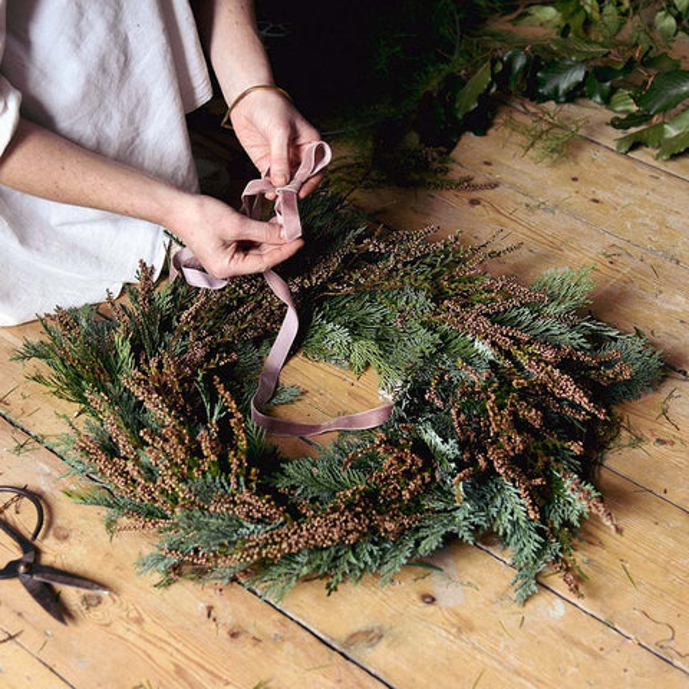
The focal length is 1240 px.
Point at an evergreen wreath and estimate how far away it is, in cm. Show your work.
Pixel: (375, 487)
Opposite edges: (73, 427), (655, 379)
Apparent span = √((655 − 73)² + (427 − 379)²) = 584 px
Actual span ≈ 47.1 cm
Depth = focal length × actual span / apparent span = 1240 × 47.1 / 584 = 100.0 cm
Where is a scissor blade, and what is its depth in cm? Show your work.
Pixel: (63, 579)
Opposite edges: (32, 570), (108, 592)
Apparent span = √((108 − 32)² + (592 − 570)²) = 79 px
Actual span ≈ 6.0 cm
Depth = focal length × actual span / apparent span = 1240 × 6.0 / 79 = 94.2 cm
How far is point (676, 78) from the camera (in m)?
1.25
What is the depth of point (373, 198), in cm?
125.8
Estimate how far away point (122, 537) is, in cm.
96.9
